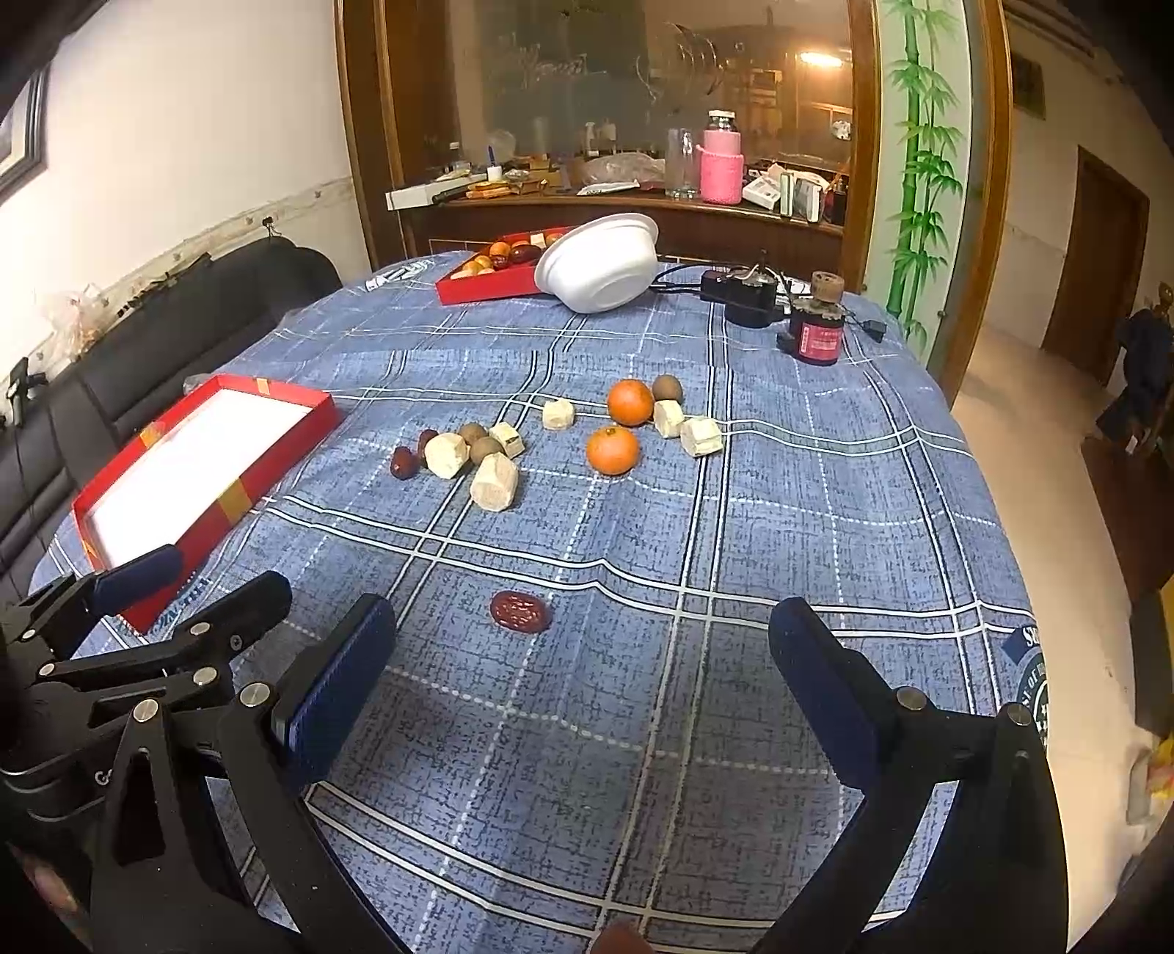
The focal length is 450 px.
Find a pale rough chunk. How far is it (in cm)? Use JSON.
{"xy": [495, 481], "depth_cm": 25.8}
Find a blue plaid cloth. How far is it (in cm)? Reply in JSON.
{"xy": [519, 793], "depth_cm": 14.6}
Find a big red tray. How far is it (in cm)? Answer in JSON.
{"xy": [193, 472], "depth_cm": 31.4}
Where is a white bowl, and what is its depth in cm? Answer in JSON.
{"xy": [605, 260], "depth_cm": 40.9}
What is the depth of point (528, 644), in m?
0.202
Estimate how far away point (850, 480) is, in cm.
27.0
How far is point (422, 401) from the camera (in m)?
0.371
